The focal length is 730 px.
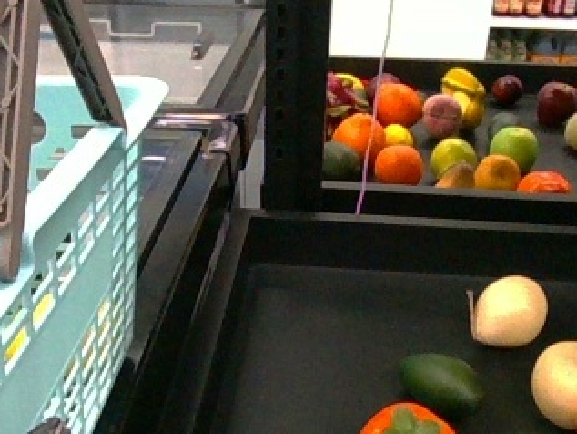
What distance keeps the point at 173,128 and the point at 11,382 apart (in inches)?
28.07

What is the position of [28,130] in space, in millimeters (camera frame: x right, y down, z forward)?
(-92, -30, 261)

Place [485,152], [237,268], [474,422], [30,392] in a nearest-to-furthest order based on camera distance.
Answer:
[30,392]
[474,422]
[237,268]
[485,152]

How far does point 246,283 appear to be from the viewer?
915 mm

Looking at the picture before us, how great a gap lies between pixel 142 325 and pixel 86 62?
27.7 centimetres

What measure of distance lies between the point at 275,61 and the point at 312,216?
0.199 m

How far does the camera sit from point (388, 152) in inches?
46.96

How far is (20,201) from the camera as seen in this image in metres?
0.256

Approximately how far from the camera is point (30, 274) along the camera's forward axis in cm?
26.0

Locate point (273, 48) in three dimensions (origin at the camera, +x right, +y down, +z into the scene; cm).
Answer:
(-1.7, -19.6, 88.2)

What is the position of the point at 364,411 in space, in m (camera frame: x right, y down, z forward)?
(0.076, 0.193, 0.706)

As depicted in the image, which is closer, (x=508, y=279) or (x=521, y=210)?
(x=508, y=279)

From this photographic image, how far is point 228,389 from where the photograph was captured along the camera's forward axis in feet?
2.408

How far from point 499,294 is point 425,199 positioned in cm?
25.0

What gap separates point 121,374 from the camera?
1.677 feet

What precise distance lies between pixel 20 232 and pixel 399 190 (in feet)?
2.656

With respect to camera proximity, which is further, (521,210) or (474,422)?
(521,210)

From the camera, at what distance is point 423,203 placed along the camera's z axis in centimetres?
102.0

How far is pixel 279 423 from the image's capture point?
27.08 inches

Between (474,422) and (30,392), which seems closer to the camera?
(30,392)

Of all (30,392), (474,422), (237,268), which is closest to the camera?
(30,392)

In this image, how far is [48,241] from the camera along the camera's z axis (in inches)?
11.23

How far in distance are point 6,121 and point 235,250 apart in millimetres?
622
